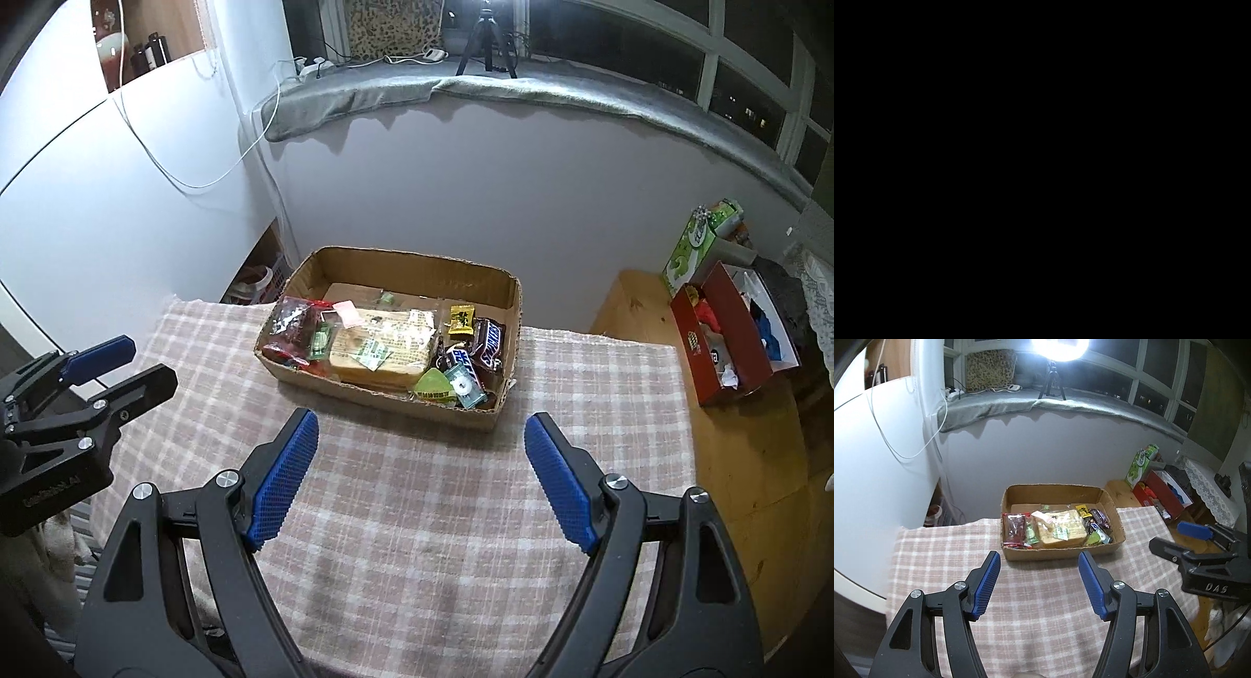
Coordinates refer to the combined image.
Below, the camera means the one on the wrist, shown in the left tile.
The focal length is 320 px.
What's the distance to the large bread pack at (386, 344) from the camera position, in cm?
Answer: 32.6 cm
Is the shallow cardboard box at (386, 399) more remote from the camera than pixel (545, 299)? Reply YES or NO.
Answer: NO
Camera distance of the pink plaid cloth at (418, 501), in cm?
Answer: 27.1 cm
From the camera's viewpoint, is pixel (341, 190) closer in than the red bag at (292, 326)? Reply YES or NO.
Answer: NO
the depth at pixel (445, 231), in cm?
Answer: 78.4 cm
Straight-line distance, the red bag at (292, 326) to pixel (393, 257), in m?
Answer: 0.144 m
